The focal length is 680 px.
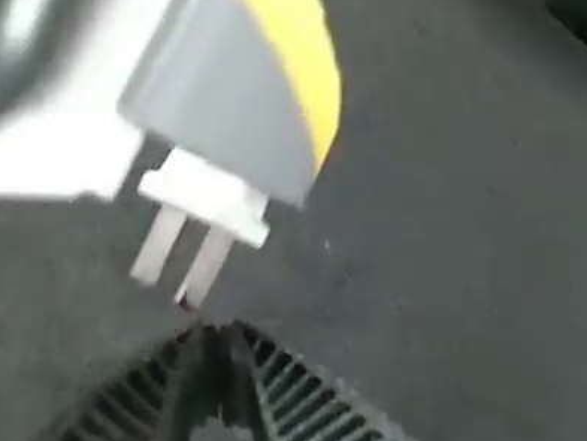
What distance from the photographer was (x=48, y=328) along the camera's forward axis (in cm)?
23.7

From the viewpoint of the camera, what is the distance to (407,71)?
0.382 metres

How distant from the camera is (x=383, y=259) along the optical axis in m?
0.297

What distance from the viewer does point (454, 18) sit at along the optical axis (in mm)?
426

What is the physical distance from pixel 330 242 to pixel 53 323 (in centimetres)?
11.9

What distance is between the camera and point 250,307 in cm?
26.4

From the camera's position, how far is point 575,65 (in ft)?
1.409

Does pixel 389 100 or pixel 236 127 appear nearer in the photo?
pixel 236 127

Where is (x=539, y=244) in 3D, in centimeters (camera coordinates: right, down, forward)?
(11.7, 1.2, 32.7)

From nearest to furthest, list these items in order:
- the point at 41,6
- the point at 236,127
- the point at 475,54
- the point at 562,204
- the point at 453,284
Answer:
the point at 41,6, the point at 236,127, the point at 453,284, the point at 562,204, the point at 475,54

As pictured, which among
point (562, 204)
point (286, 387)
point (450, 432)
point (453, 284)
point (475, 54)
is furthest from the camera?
point (475, 54)

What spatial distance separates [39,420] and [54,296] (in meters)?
0.046

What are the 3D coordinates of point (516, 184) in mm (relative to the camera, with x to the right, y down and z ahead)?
(113, -18, 349)

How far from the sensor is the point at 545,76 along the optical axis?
41.4 cm

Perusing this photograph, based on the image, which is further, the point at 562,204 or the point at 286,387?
the point at 562,204

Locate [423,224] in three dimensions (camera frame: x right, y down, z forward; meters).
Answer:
(0.060, 0.002, 0.315)

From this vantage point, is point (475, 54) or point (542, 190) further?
point (475, 54)

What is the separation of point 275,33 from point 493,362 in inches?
9.53

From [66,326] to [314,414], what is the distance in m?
0.160

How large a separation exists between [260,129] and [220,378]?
2.60 inches

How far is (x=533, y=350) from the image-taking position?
0.288 metres

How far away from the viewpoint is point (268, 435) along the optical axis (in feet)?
0.326
